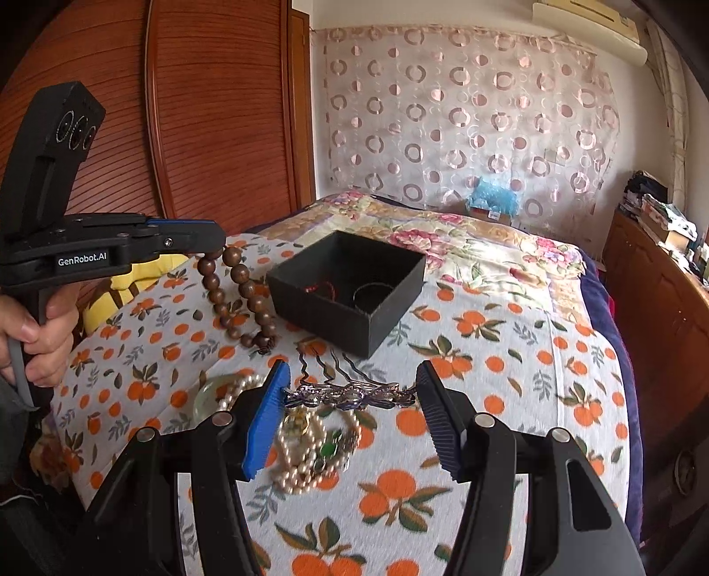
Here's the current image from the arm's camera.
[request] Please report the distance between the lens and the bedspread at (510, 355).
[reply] That's 247mm.
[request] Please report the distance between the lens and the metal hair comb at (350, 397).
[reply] That's 107mm.
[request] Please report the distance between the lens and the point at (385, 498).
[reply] That's 152mm.
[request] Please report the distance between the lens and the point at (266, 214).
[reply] That's 1233mm.
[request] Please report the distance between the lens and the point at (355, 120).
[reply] That's 1828mm.
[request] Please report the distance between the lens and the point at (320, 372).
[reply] That's 245mm.
